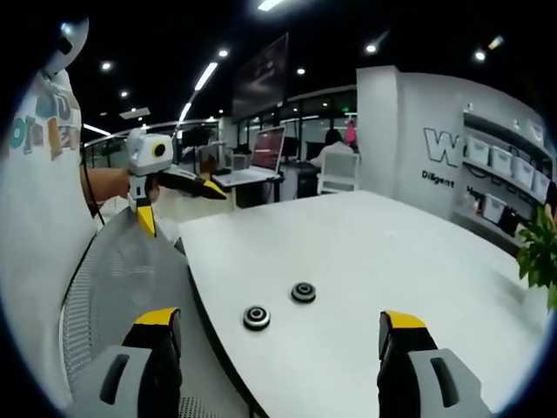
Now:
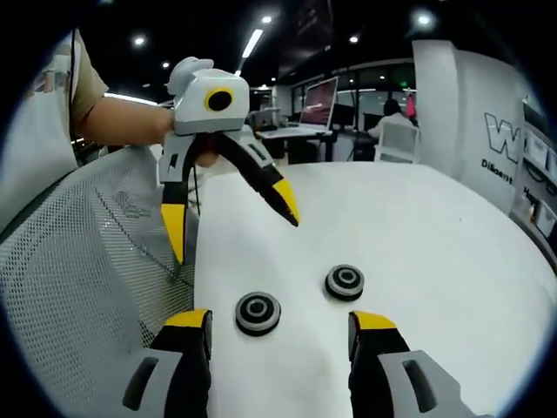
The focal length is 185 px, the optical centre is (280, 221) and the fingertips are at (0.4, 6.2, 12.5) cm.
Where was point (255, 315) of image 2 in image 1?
[256, 317]
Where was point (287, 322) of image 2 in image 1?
[275, 321]
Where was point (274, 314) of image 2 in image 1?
[267, 316]
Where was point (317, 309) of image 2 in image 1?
[290, 311]
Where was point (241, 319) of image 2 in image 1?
[247, 320]
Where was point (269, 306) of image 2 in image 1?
[263, 312]
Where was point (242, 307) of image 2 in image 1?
[248, 313]
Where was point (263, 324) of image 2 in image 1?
[262, 322]
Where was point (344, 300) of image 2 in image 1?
[305, 302]
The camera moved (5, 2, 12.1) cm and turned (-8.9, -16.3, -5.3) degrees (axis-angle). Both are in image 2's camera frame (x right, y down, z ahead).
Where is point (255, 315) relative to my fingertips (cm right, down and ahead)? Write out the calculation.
In image 1: (256, 317)
Lens distortion: small
With the camera's turn undone = (256, 317) rotated by (8.9, 16.3, 5.3) degrees = (302, 283)
Parallax in x = 302 − 255 = 47 px
Pixels from centre = 302 − 280 = 22 px
Depth = (focal length × move right − pixels from centre × move ahead) / parallax = (185 × 5 − 22 × 12.1) / 47 = (925 − 266.2) / 47 = 658.8 / 47 = 14.0 cm
Right of the camera ≈ -2.1 cm
Down from the camera ≈ 7.9 cm
Offset = (right, down, depth) − fingertips = (-2.1, 7.9, 14.0) − (0.4, 6.2, 12.5) = (-2.5, 1.7, 1.5) cm
Would closing now pinch that exact spot? maybe
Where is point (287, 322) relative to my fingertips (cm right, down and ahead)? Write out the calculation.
In image 1: (275, 321)
Lens distortion: too large to triangulate
Depth ≈ 15.9 cm
Right of the camera ≈ 0.6 cm
Down from the camera ≈ 9.8 cm
Offset = (right, down, depth) − fingertips = (0.6, 9.8, 15.9) − (0.4, 6.2, 12.5) = (0.2, 3.6, 3.4) cm
Would closing now pinch that exact spot? no
